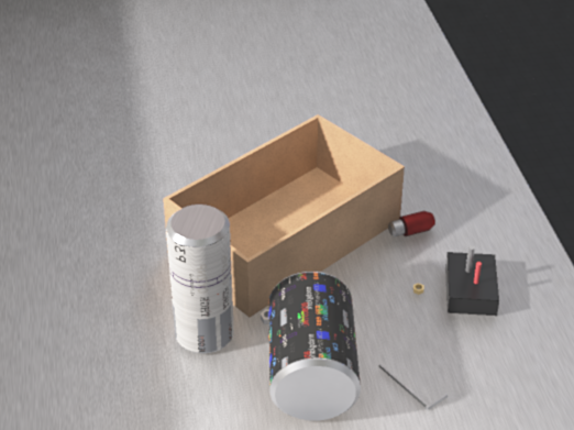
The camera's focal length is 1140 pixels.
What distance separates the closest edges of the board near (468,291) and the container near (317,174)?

roughly 8 centimetres

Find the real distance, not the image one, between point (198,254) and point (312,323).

roughly 11 centimetres

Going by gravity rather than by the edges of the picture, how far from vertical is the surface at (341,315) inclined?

roughly 49°

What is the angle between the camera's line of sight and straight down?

roughly 50°

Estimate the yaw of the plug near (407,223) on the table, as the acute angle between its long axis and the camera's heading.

roughly 69°

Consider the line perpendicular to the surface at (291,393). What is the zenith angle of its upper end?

roughly 90°

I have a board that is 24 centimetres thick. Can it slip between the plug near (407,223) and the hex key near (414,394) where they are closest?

no

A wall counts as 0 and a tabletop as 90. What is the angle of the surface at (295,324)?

roughly 65°

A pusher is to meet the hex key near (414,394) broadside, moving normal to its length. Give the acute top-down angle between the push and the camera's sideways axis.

roughly 39°

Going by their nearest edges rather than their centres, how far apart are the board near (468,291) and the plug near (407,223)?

roughly 5 centimetres

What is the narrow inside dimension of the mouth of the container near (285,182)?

roughly 11 centimetres

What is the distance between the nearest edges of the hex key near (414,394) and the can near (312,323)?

roughly 3 centimetres

